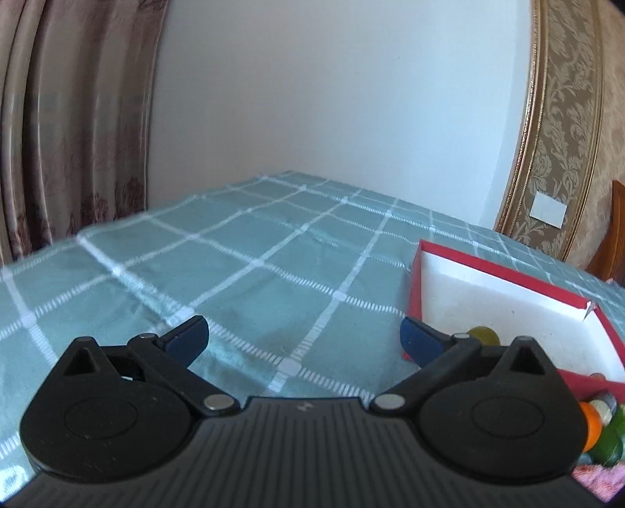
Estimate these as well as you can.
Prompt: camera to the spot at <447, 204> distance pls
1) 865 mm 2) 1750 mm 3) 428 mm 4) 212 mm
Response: 1)

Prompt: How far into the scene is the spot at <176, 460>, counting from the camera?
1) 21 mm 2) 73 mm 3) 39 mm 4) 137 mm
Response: 3)

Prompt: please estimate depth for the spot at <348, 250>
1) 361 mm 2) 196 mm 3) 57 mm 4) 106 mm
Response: 1)

